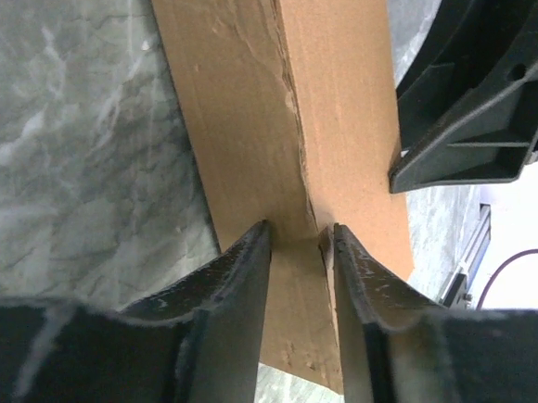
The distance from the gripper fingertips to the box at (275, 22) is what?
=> 72 mm.
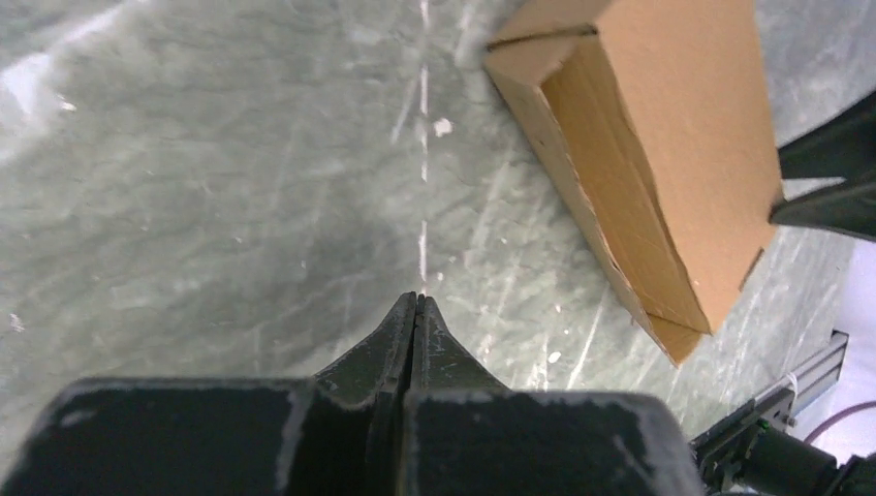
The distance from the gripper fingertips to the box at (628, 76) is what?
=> 104 mm.
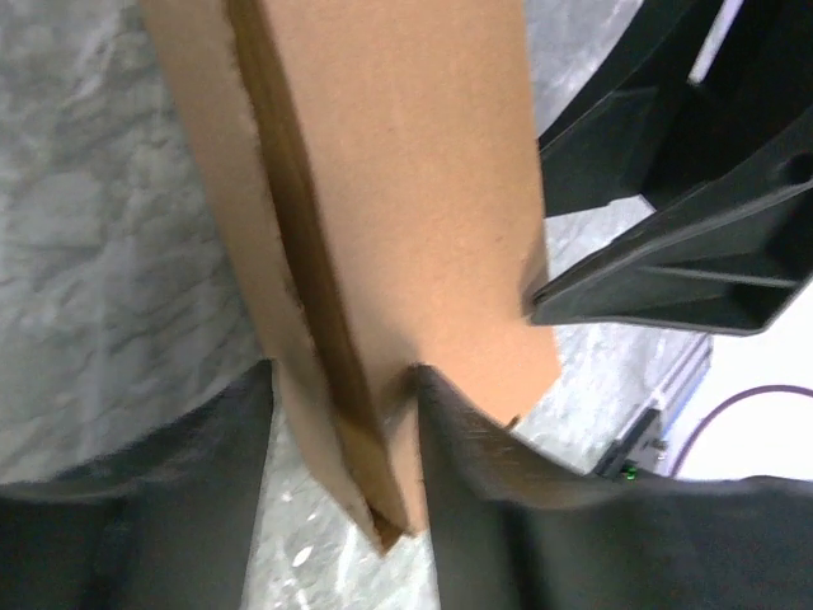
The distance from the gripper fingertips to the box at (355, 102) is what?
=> 70 mm.
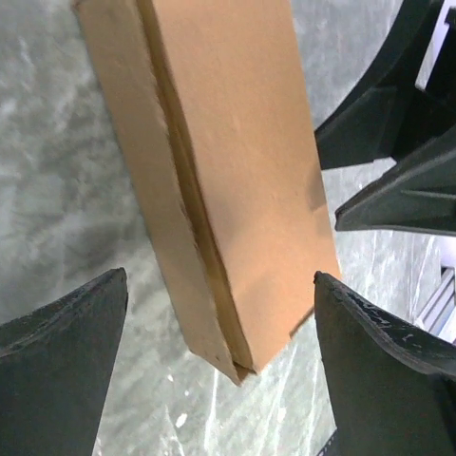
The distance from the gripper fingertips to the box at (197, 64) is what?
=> 83 mm.
